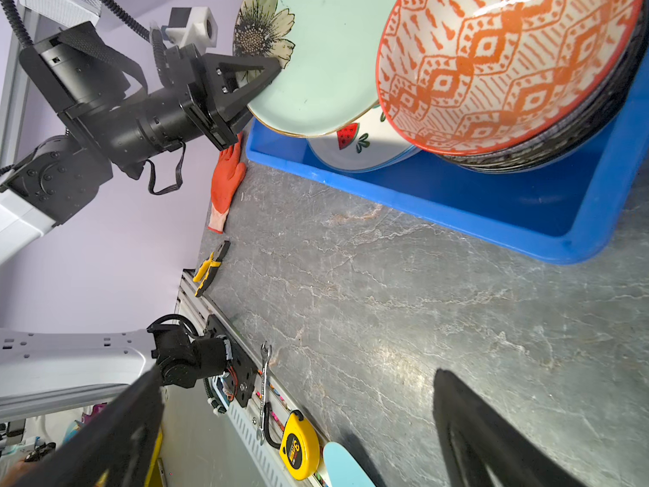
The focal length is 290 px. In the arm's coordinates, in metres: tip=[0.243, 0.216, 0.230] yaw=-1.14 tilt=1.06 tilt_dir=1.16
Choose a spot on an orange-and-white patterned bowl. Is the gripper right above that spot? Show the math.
Orange-and-white patterned bowl: at (499, 47)
Going straight down, the gripper lands at: (503, 333)
Gap right in the image ≈ 0.047 m
Gap up in the image ≈ 0.170 m
Image right, in the arm's axes = (cos(yaw), sin(yaw)) = (cos(-1.14), sin(-1.14)) = (0.418, -0.909)
Image up, in the arm's axes = (-sin(yaw), cos(yaw)) = (0.909, 0.418)
Move = gap right × image right + gap up × image up = 0.047 × (0.418, -0.909) + 0.170 × (0.909, 0.418) = (0.174, 0.028) m
New position = tip + move = (0.243, 0.216) + (0.174, 0.028) = (0.417, 0.244) m
Distance to move = √(0.174² + 0.028²) = 0.176 m
Lined up (within 0.02 m)? 0.176 ≥ 0.02, so no
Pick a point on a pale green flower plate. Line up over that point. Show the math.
Pale green flower plate: at (310, 19)
Going straight down, the gripper lands at: (503, 333)
Gap right in the image ≈ -0.093 m
Gap up in the image ≈ 0.286 m
Image right, in the arm's axes = (cos(yaw), sin(yaw)) = (cos(-1.14), sin(-1.14)) = (0.418, -0.909)
Image up, in the arm's axes = (-sin(yaw), cos(yaw)) = (0.909, 0.418)
Move = gap right × image right + gap up × image up = -0.093 × (0.418, -0.909) + 0.286 × (0.909, 0.418) = (0.221, 0.204) m
New position = tip + move = (0.243, 0.216) + (0.221, 0.204) = (0.464, 0.420) m
Distance to move = √(0.221² + 0.204²) = 0.301 m
Already lined up (within 0.02 m)? 0.301 ≥ 0.02, so no
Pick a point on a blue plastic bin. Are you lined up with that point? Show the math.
Blue plastic bin: at (547, 212)
Going straight down, the gripper lands at: (503, 333)
Gap right in the image ≈ 0.043 m
Gap up in the image ≈ 0.085 m
Image right, in the arm's axes = (cos(yaw), sin(yaw)) = (cos(-1.14), sin(-1.14)) = (0.418, -0.909)
Image up, in the arm's axes = (-sin(yaw), cos(yaw)) = (0.909, 0.418)
Move = gap right × image right + gap up × image up = 0.043 × (0.418, -0.909) + 0.085 × (0.909, 0.418) = (0.095, -0.004) m
New position = tip + move = (0.243, 0.216) + (0.095, -0.004) = (0.338, 0.212) m
Distance to move = √(0.095² + (-0.004)²) = 0.095 m
Lined up (within 0.02 m)? 0.095 ≥ 0.02, so no
